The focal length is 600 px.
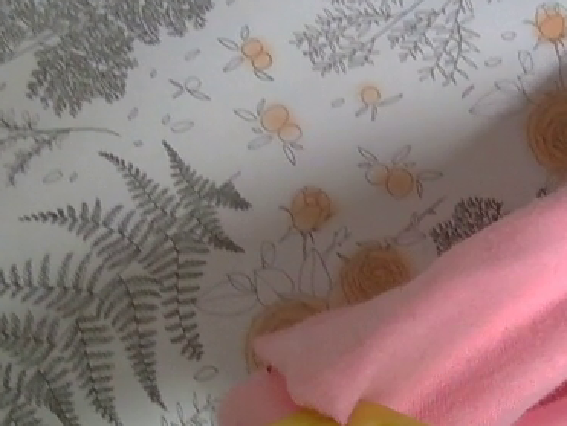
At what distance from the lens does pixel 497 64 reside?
258mm

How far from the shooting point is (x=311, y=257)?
243 mm

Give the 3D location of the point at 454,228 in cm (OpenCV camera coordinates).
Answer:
(7.0, 0.6, 23.9)

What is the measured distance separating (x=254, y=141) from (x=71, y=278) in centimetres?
9.5

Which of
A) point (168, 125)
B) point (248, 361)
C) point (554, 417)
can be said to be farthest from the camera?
point (168, 125)

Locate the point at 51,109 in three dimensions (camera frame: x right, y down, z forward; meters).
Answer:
(-0.104, -0.047, 0.277)

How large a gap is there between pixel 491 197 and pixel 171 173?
0.136m

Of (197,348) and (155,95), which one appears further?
(155,95)

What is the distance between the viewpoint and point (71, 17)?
0.952ft

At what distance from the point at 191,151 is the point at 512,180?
13.7 cm

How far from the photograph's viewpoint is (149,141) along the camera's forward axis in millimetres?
266

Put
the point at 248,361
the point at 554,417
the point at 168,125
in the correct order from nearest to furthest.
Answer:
the point at 554,417, the point at 248,361, the point at 168,125

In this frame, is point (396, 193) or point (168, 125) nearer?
point (396, 193)

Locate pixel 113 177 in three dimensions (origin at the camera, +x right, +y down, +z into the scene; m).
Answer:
(-0.073, -0.015, 0.263)

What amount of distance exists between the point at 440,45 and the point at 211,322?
157 millimetres

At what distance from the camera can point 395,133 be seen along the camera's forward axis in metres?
0.254

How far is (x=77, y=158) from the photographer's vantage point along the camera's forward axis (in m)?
0.268

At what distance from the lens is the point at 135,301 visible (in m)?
0.246

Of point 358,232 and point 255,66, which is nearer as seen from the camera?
point 358,232

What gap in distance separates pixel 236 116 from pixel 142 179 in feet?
0.159

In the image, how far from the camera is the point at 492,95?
0.254 m

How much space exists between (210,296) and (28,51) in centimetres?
14.8

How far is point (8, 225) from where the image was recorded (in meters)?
0.262
